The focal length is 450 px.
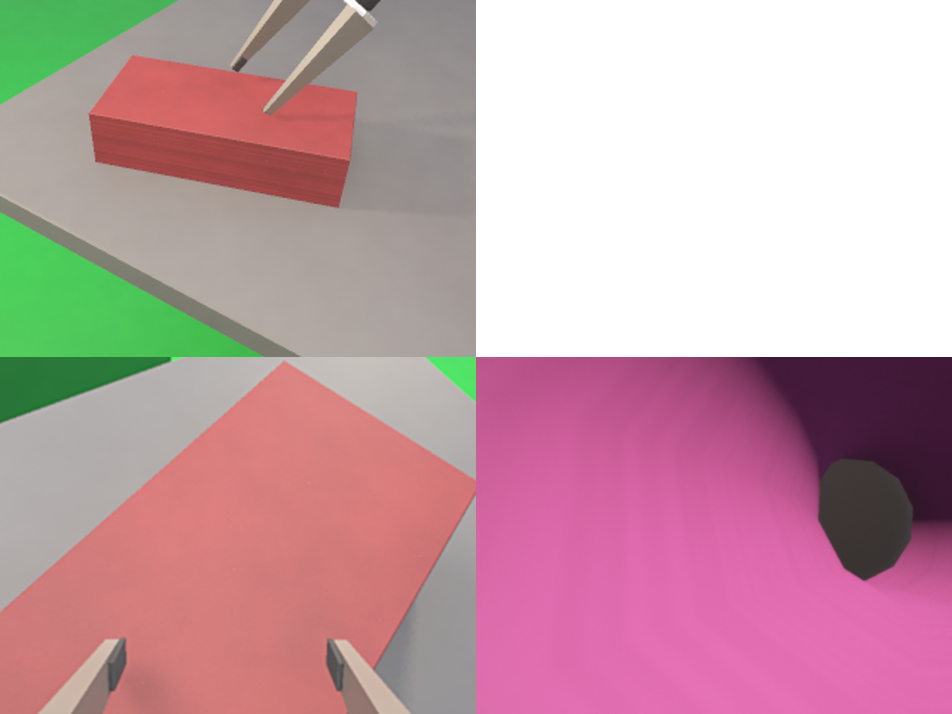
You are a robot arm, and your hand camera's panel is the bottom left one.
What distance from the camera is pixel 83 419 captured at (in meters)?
0.274

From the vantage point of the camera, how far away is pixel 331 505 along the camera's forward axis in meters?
0.195

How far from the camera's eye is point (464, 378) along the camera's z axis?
1.249 meters

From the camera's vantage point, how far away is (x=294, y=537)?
18.6 centimetres

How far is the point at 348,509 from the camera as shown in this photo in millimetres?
195

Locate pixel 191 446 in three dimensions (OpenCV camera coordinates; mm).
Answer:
(-21, -40, 200)

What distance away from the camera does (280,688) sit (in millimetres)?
159

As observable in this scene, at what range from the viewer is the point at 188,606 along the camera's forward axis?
16.8 centimetres

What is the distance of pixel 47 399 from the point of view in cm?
69.3

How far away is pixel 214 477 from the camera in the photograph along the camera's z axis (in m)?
0.194

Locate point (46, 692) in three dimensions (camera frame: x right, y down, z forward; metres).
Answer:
(-0.063, 0.051, 0.150)
